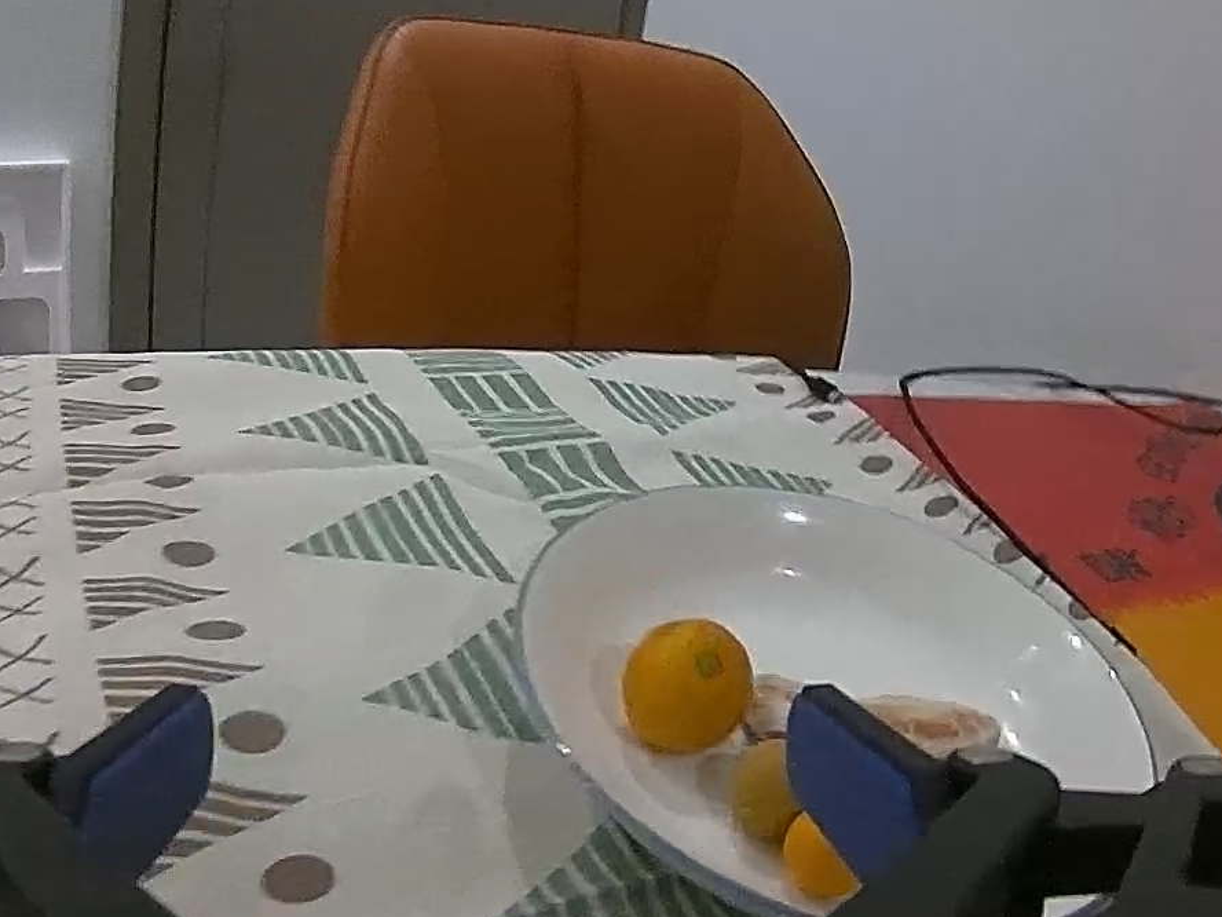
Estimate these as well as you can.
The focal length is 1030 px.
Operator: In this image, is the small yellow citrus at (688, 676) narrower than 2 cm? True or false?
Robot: False
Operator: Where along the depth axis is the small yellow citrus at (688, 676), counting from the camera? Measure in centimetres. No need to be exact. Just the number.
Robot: 29
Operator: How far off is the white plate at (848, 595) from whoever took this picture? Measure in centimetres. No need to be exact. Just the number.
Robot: 36
